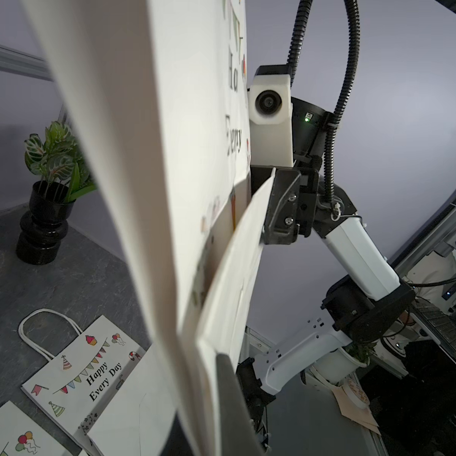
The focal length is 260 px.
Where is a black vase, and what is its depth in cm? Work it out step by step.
Pixel: (44, 224)
Opposite edges: (35, 264), (53, 183)
Span in the image = sqrt((53 - 35)^2 + (264 - 183)^2) = 83 px
Physical span: about 19.6 cm
Depth = focal length * physical span / span in the image = 260 * 19.6 / 83 = 61.4 cm
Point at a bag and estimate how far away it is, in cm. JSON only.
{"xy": [72, 388], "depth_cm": 46.9}
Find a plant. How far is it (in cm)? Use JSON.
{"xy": [54, 159], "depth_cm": 56.9}
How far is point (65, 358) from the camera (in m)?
0.503
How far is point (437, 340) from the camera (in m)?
0.608
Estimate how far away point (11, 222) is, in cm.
70.0
